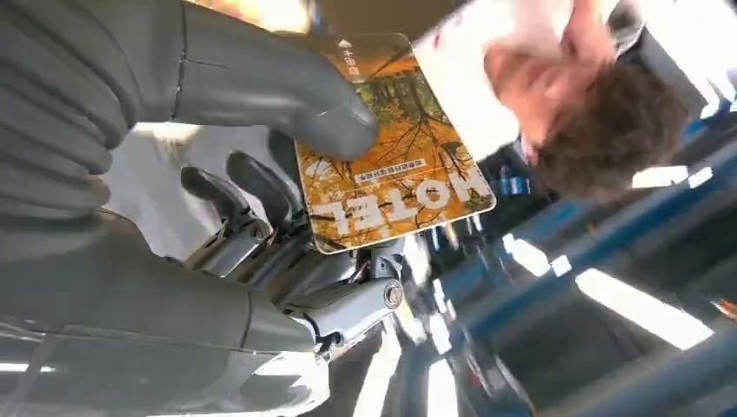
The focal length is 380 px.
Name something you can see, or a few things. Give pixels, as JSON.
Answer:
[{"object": "card", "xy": [391, 156]}]

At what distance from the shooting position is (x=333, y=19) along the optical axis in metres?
0.28

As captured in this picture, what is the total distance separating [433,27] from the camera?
253 millimetres
